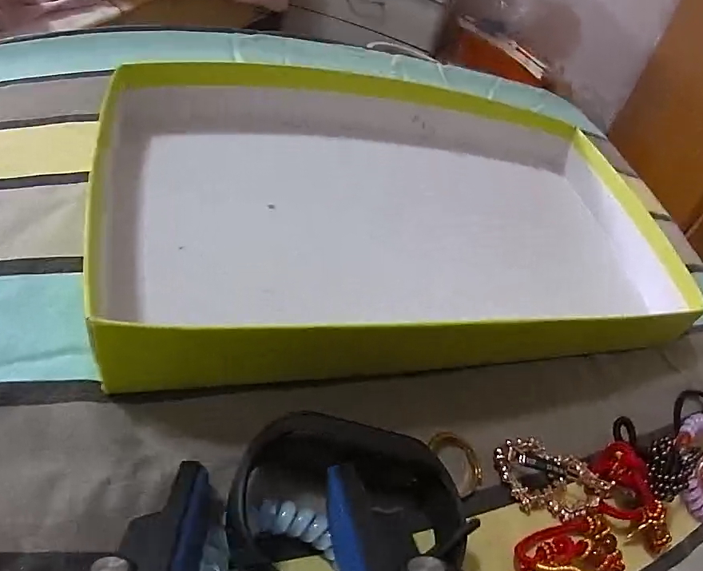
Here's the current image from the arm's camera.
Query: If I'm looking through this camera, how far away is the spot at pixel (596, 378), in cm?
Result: Roughly 19.5 cm.
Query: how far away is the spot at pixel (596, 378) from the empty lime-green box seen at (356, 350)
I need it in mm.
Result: I'd say 123 mm.
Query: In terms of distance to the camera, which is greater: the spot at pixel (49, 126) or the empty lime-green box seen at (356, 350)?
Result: the spot at pixel (49, 126)
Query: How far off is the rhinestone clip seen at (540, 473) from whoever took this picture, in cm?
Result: Estimated at 15.5 cm.
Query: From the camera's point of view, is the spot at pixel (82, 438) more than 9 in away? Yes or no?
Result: no
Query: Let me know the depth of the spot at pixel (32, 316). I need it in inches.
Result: Depth: 5.2 in.
